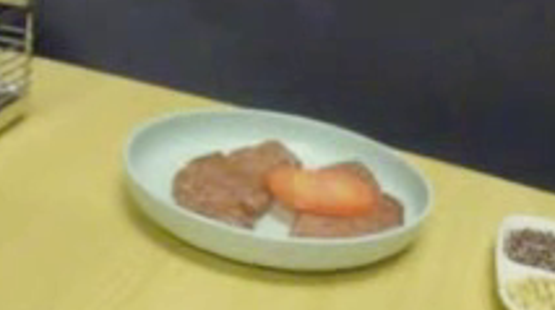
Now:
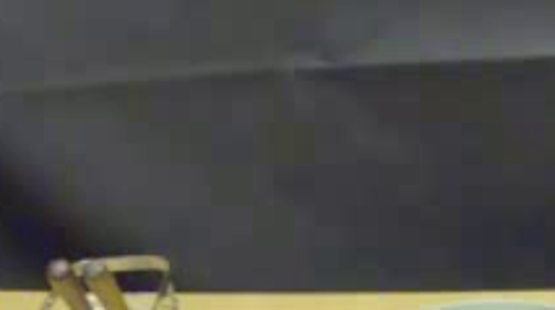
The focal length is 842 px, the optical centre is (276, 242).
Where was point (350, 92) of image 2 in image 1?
out of view
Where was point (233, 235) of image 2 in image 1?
[142, 46]
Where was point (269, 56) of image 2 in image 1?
out of view
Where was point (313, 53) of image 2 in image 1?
out of view
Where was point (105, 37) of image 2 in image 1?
out of view
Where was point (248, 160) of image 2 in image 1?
out of view
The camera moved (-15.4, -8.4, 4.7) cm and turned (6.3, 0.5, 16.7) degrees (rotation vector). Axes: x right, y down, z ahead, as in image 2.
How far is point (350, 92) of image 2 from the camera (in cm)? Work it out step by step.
In image 1: out of view, so can't triangulate
Estimated depth ≈ 75.9 cm
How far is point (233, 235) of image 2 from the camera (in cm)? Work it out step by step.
In image 1: (142, 46)
Lens distortion: too large to triangulate
Estimated depth ≈ 82.2 cm
